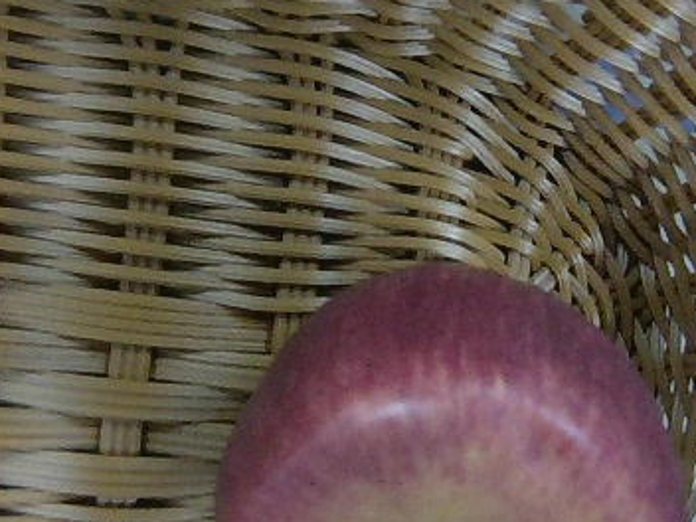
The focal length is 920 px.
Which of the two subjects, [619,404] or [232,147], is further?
[232,147]

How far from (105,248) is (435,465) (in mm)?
101

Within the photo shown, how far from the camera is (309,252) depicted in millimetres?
204

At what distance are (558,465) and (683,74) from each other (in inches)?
3.97

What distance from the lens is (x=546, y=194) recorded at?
8.64 inches

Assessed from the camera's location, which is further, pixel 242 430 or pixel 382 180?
pixel 382 180

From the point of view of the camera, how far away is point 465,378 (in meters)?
0.125

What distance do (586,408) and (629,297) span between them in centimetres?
10.7

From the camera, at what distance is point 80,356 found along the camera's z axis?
7.80 inches

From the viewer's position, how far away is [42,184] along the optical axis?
7.61 inches

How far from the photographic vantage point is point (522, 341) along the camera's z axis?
5.22 inches

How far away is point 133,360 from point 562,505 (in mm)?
107

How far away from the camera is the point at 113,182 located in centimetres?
19.5

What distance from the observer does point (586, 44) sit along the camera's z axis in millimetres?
192

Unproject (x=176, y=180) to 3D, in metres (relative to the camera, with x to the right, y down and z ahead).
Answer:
(-0.037, -0.017, 0.201)

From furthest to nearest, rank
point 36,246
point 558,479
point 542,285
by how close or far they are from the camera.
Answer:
1. point 542,285
2. point 36,246
3. point 558,479

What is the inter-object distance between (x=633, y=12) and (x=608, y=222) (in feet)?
0.194

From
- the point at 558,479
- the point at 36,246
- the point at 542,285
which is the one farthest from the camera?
the point at 542,285

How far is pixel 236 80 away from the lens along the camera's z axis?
0.662ft

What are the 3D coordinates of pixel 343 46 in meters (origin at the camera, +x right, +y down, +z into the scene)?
(-0.001, -0.049, 0.208)

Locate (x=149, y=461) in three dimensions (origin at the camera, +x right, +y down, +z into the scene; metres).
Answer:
(-0.043, 0.043, 0.201)

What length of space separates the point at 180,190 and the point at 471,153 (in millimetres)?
67

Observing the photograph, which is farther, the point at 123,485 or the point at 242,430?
the point at 123,485
